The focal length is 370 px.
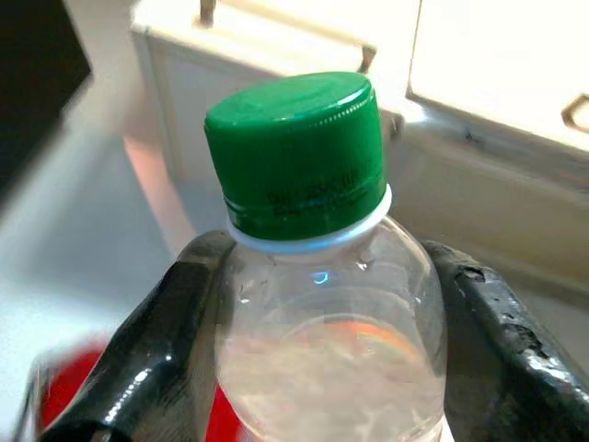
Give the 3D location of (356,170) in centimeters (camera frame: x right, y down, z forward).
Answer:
(1.0, -0.8, 6.1)

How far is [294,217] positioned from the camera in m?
0.062

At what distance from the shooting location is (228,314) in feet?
0.260

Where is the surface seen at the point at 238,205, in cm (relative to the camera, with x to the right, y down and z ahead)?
(-1.0, -0.2, 6.6)

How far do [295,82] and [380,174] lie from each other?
25mm

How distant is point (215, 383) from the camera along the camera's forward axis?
8.9 centimetres

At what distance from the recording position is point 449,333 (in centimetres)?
7.6

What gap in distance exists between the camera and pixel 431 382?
0.081 meters

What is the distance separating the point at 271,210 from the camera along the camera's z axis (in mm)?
62

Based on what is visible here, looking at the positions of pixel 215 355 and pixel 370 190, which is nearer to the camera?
pixel 370 190

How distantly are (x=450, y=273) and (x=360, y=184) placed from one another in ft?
0.091

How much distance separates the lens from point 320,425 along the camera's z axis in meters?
0.092

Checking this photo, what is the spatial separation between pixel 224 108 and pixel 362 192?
0.029m

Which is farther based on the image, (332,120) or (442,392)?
(442,392)

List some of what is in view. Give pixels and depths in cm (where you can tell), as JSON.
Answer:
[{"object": "green cap", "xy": [296, 153], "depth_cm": 5.8}, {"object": "clear bottle", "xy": [326, 369]}]

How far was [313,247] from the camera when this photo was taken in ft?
0.214
